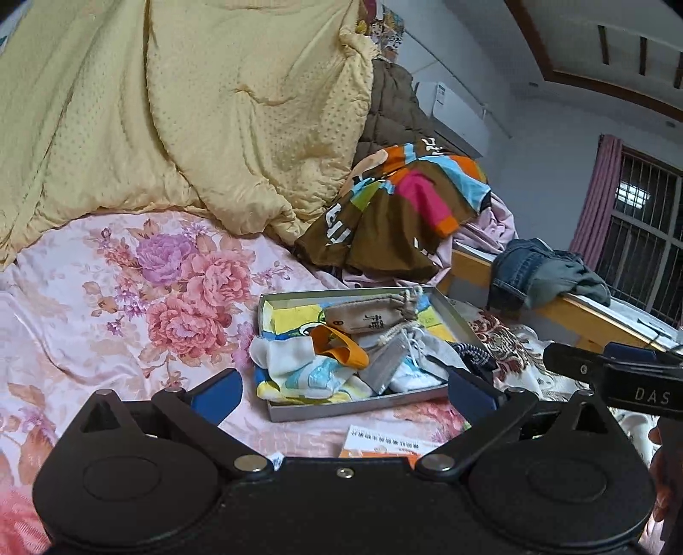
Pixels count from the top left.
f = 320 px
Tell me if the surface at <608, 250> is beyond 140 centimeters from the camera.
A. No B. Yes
B
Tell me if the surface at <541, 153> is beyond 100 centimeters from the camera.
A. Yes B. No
A
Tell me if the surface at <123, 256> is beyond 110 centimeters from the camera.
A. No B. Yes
A
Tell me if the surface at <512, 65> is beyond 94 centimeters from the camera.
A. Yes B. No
A
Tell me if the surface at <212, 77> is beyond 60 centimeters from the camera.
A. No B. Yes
B
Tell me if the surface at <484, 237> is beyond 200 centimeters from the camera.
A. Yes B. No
B
